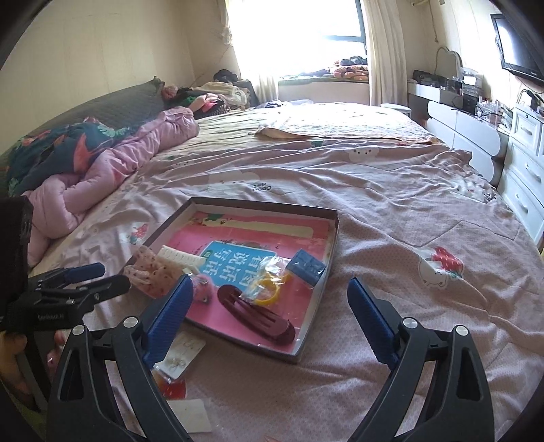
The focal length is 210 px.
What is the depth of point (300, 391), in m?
0.154
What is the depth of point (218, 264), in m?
0.307
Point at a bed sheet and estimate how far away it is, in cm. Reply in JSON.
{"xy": [391, 190], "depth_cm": 38.3}
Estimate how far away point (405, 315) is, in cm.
19.1
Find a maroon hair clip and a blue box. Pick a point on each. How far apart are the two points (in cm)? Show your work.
Maroon hair clip: pixel (258, 315), depth ≈ 22.7 cm
Blue box: pixel (308, 267), depth ≈ 24.7 cm
Gap across the image ≈ 8.0 cm
Depth gap = 24.7 − 22.7 = 2.0 cm
Distance = √(gap across the image² + depth gap²) = √(8.0² + 2.0²) = 8.2 cm
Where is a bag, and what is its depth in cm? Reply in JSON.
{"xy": [269, 289], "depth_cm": 24.4}
